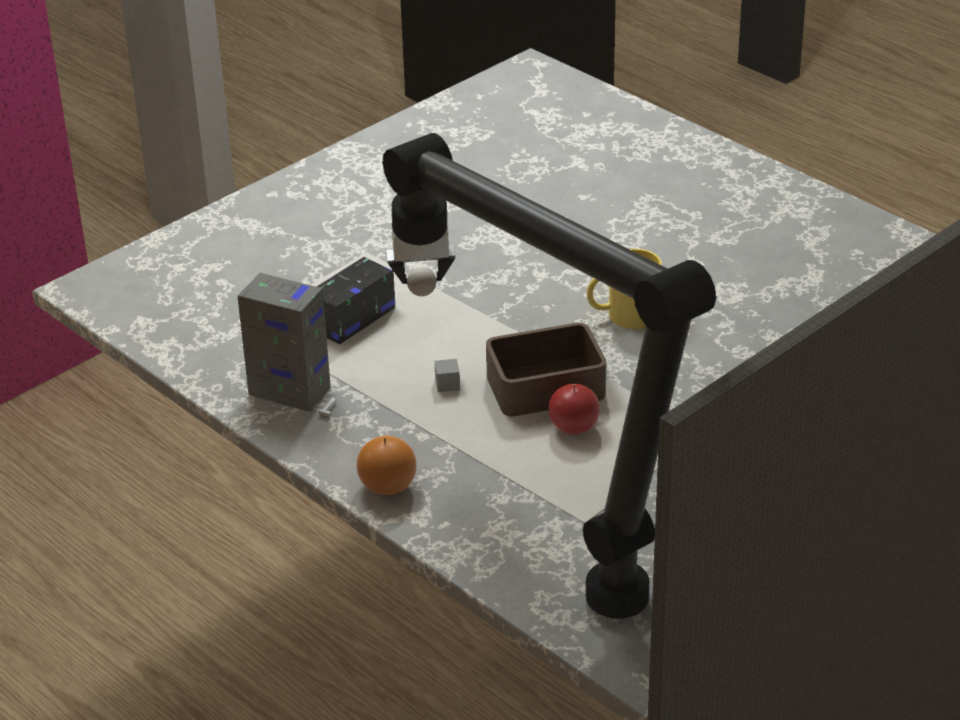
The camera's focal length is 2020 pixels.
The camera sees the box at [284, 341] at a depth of 9 feet.
